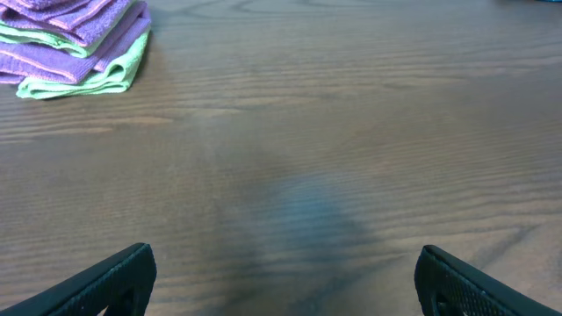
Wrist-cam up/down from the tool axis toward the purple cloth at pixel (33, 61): Up
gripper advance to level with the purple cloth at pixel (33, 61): 23.7 centimeters
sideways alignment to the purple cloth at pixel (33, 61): Left by 25.9 centimeters
